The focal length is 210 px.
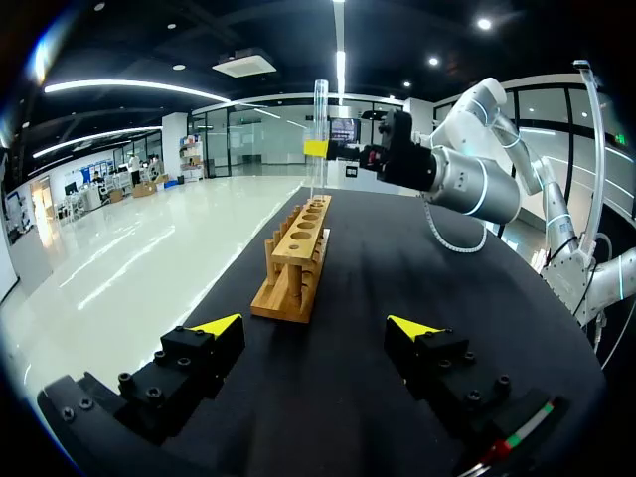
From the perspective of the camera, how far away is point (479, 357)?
160mm

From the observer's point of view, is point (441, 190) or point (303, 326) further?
point (441, 190)

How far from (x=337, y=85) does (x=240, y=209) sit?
385.8cm

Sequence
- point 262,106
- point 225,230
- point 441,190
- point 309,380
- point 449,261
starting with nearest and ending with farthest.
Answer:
point 309,380
point 441,190
point 449,261
point 225,230
point 262,106

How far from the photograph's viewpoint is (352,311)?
248mm

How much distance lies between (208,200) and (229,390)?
14.976 ft

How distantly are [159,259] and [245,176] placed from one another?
4319mm

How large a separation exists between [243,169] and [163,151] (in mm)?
2821

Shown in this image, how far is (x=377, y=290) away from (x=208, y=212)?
3.759 m

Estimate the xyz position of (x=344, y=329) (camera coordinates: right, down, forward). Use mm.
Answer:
(24, 98, 221)

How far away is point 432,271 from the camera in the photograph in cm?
32.7

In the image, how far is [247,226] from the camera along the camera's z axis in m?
2.822

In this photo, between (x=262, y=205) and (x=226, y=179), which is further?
(x=226, y=179)

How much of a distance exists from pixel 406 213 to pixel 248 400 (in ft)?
2.160

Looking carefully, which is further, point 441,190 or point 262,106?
point 262,106

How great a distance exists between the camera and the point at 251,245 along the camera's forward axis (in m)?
0.406

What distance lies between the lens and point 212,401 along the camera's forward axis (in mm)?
125

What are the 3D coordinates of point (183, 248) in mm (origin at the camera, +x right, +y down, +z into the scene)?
(-1702, 76, 2144)

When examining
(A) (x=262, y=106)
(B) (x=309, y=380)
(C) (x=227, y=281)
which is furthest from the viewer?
(A) (x=262, y=106)

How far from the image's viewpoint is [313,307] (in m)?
0.254

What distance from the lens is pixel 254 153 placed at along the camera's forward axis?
5.609 meters

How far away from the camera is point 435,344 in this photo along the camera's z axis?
0.076 meters

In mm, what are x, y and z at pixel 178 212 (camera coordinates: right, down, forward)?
(-2807, -593, 3333)
